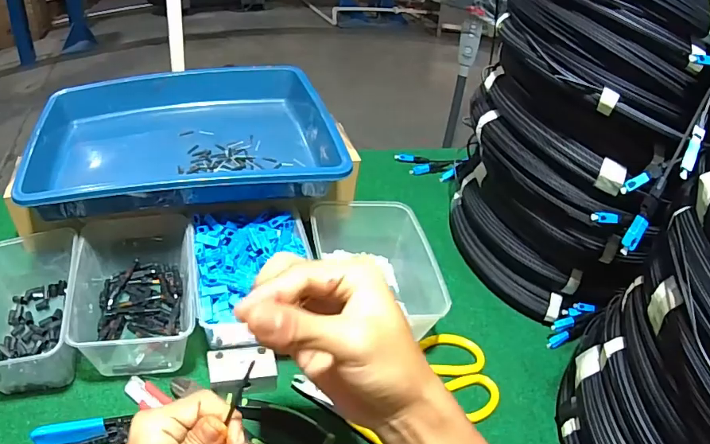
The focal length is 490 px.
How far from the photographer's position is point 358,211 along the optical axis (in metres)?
0.631

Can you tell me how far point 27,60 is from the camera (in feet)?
10.163

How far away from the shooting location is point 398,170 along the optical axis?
752 mm

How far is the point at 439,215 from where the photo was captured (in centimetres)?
69.4

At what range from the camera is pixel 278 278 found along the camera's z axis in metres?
0.249

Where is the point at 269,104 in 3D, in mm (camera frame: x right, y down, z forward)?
(-114, -168, 678)

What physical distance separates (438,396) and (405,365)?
1.39 inches

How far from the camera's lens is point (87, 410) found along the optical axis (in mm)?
374

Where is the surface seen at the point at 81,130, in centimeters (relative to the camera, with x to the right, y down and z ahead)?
(-35.8, -14.0, 58.5)

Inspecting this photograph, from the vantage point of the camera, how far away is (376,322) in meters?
0.244

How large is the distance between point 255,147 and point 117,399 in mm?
331

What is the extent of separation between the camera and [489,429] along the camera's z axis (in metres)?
0.440

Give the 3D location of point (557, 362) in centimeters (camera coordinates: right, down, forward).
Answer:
(24.1, 14.5, 51.7)

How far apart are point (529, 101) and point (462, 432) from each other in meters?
0.336

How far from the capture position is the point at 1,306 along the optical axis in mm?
433
